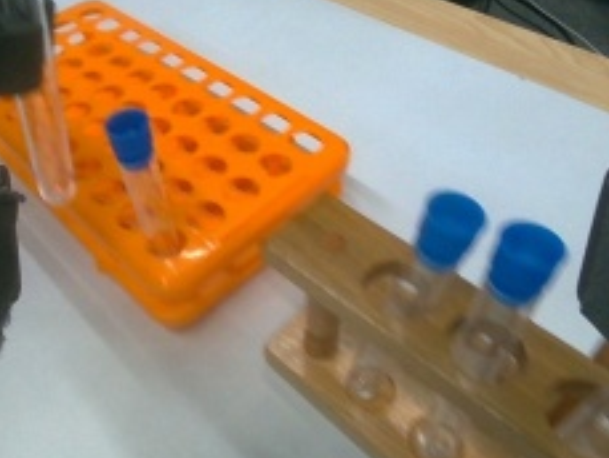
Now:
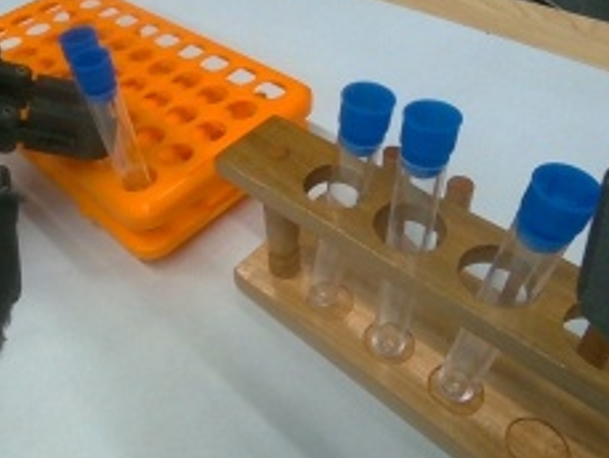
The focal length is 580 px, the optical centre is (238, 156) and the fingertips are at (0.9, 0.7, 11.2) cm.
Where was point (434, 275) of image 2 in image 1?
[502, 404]
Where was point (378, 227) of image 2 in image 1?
[446, 343]
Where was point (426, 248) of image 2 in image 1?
[492, 365]
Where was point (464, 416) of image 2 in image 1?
out of view
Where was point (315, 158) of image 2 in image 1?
[373, 250]
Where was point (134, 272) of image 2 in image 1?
[154, 337]
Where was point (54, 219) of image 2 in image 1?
[70, 272]
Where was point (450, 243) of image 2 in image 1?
[532, 374]
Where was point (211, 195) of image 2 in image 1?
[241, 256]
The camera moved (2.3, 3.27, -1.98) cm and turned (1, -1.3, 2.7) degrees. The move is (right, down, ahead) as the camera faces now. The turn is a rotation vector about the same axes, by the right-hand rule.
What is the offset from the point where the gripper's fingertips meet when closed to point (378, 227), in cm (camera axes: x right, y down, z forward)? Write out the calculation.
Match in image 1: (446, 343)
Lens distortion: small
Corrected for the turn = (446, 343) rotated by (-1, 1.3, -2.7) degrees = (471, 345)
Parallax in y = 345 - 227 = 118 px
Pixels from centre = 345 - 156 = 189 px
Depth = (focal length × move down - pixels from centre × move ahead) / parallax = (580 × 3.27 - 189 × (-1.98)) / 118 = (1896.6 - (-374.22)) / 118 = 2270.82 / 118 = 19.2 cm
Right of the camera = (x - centre x) × depth / focal length = (378 - 238) × 19.2 / 580 = 4.6 cm
Down from the camera = (y - centre y) × depth / focal length = (227 - 156) × 19.2 / 580 = 2.4 cm
Offset = (right, down, depth) - fingertips = (4.6, 2.4, 19.2) - (0.9, 0.7, 11.2) = (3.7, 1.7, 8.0) cm
Between the fingers? no
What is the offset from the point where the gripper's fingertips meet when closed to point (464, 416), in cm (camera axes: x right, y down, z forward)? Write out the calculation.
Match in image 1: out of view, so can't triangulate
Depth ≈ 20.6 cm
Right of the camera = (x - centre x) × depth / focal length = (464 - 238) × 20.6 / 580 = 8.0 cm
Down from the camera = (y - centre y) × depth / focal length = (416 - 156) × 20.6 / 580 = 9.2 cm
Offset = (right, down, depth) - fingertips = (8.0, 9.2, 20.6) - (0.9, 0.7, 11.2) = (7.1, 8.5, 9.4) cm
Between the fingers? no
